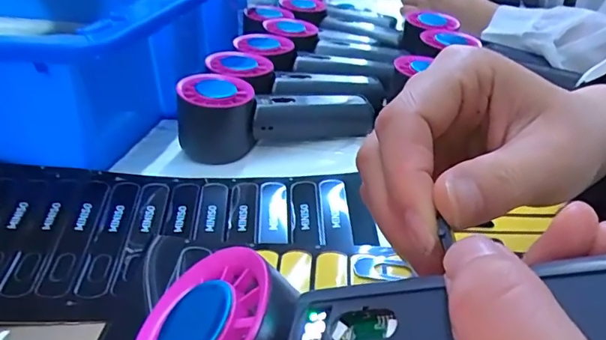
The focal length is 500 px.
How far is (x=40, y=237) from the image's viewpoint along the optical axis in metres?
0.295

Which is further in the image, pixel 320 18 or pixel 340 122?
pixel 320 18

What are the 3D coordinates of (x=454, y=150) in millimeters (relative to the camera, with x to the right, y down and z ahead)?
(55, -7, 179)

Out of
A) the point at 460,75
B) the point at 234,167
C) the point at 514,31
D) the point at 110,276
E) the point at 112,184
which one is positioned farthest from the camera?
the point at 514,31

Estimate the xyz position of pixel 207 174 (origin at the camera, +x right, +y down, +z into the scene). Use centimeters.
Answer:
(-7.4, 0.3, 38.1)

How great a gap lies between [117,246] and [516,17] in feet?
1.556

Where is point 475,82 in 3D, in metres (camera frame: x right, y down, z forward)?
(0.057, -0.029, 0.164)

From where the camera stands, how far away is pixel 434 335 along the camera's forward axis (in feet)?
0.376

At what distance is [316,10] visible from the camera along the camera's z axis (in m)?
0.590

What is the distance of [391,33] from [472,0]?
11.0 cm

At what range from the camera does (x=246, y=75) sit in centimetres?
40.2

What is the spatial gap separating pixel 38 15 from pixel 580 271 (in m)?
0.791

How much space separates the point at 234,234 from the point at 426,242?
0.193 metres

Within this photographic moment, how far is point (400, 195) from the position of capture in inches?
5.80

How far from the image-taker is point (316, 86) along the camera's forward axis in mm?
435

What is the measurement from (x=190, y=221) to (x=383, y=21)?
0.408m

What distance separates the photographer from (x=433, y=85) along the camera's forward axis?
0.160 m

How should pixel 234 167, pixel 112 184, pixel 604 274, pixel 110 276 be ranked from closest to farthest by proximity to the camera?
pixel 604 274 < pixel 110 276 < pixel 112 184 < pixel 234 167

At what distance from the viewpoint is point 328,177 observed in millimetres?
339

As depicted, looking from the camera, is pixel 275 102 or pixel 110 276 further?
pixel 275 102

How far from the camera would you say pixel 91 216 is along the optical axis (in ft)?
1.007

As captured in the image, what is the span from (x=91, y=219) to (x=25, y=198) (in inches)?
1.83
